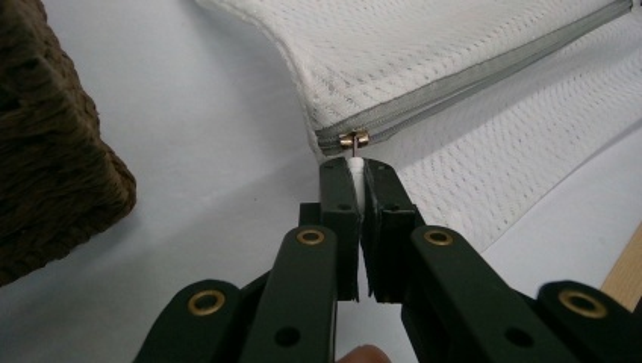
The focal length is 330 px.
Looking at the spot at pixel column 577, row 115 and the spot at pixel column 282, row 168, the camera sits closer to the spot at pixel column 282, row 168.
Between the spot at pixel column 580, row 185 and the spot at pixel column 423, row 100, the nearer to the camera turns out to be the spot at pixel column 423, row 100.
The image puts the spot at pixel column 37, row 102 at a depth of sixty-five millimetres.
